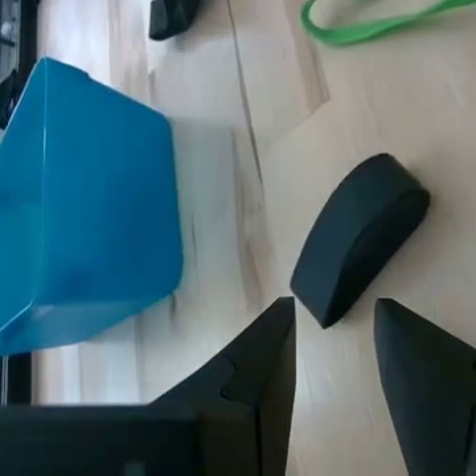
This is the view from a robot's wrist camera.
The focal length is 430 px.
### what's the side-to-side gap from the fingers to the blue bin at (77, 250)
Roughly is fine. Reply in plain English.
4 inches left to line up with the blue bin at (77, 250).

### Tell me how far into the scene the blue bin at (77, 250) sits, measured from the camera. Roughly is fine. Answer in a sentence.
It's about 7 inches away.

